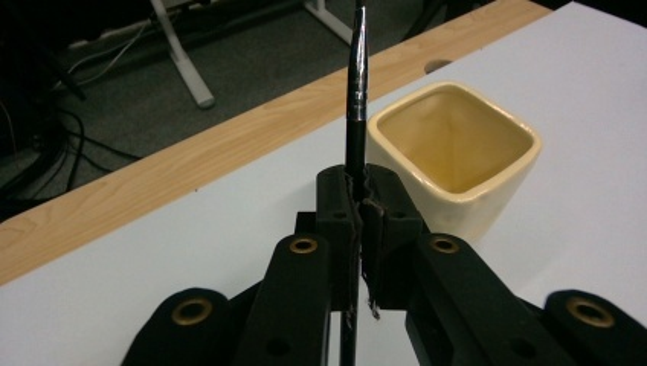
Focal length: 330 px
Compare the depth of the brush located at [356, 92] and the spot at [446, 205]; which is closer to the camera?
the brush located at [356, 92]
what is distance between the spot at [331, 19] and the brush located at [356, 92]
approx. 171.2 cm
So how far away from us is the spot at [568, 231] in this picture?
approx. 27.6 cm
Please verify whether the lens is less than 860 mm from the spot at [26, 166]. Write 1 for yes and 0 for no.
0
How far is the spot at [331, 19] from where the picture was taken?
approx. 162.3 cm
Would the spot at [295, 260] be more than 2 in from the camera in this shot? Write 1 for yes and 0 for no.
1
